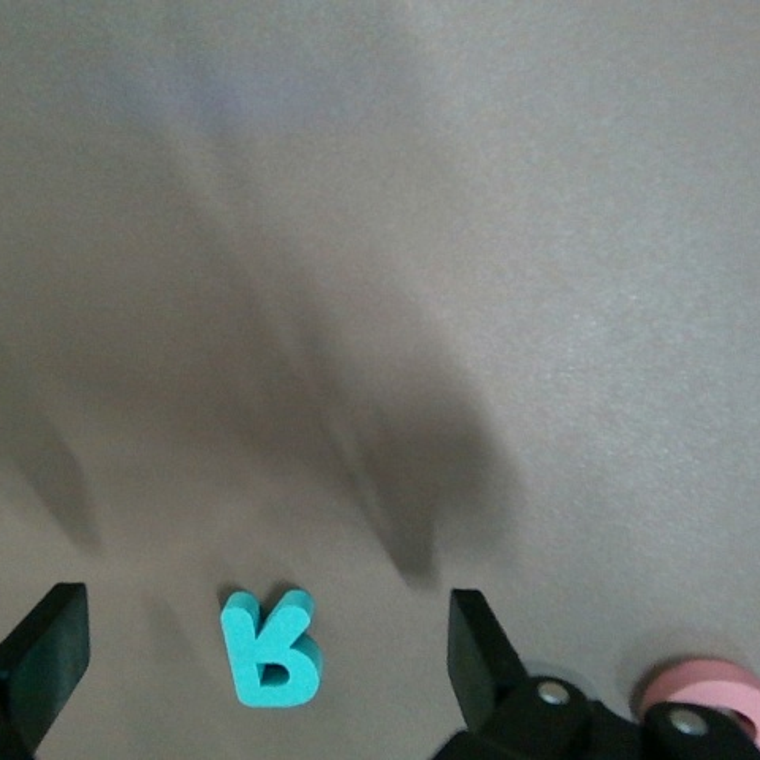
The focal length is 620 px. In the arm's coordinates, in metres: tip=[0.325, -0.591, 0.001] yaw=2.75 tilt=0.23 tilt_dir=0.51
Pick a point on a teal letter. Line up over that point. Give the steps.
Teal letter: pixel (269, 649)
Spot straight below the gripper: (274, 606)
Error right in the picture ≈ -0.001 m
Error up in the picture ≈ -0.013 m
Picture right, in the arm's axes = (cos(yaw), sin(yaw)) = (cos(2.75), sin(2.75)) = (-0.924, 0.382)
Picture up, in the arm's axes = (-sin(yaw), cos(yaw)) = (-0.382, -0.924)
Move = error right × picture right + error up × picture up = -0.001 × (-0.924, 0.382) + (-0.013) × (-0.382, -0.924) = (0.006, 0.012) m
Target = tip + move = (0.325, -0.591) + (0.006, 0.012) = (0.331, -0.579) m
Length of the move = √(0.006² + 0.012²) = 0.013 m
Lined up to begin with (within 0.02 m)? 0.013 < 0.02, so yes
